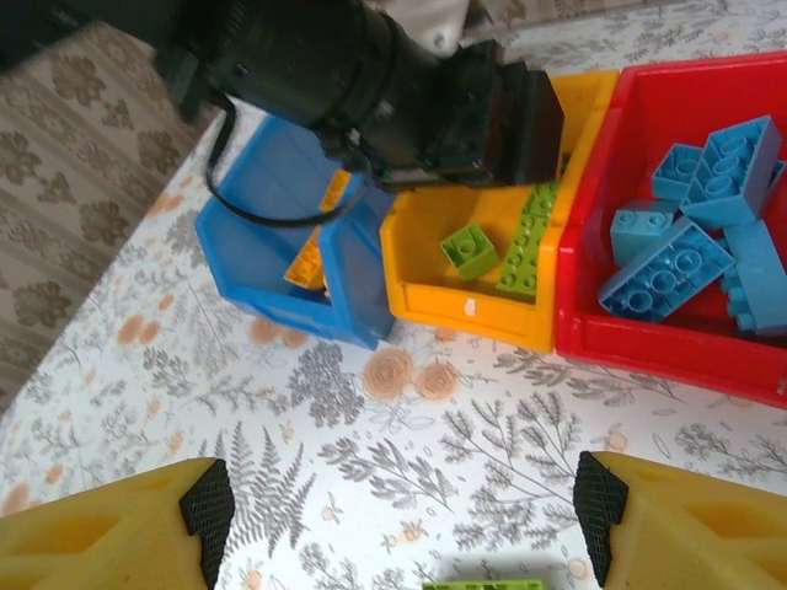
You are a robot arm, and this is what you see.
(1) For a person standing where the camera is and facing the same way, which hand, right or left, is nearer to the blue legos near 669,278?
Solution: right
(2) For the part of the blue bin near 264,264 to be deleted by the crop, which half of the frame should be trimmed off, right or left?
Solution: left
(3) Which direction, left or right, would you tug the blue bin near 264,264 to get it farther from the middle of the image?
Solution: left
